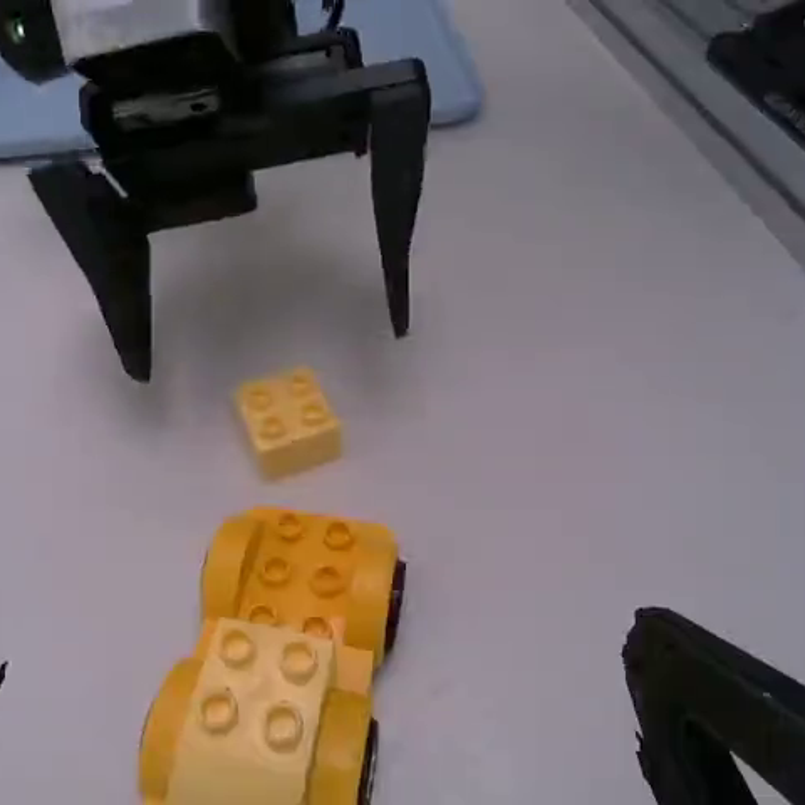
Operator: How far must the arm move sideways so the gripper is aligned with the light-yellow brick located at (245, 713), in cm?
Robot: left: 1.6 centimeters
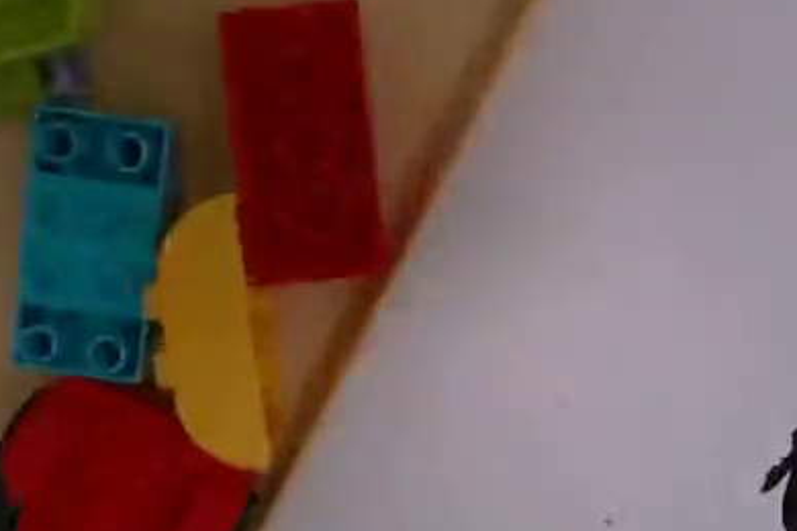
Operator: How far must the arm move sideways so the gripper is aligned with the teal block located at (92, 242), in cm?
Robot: left: 7.2 centimeters
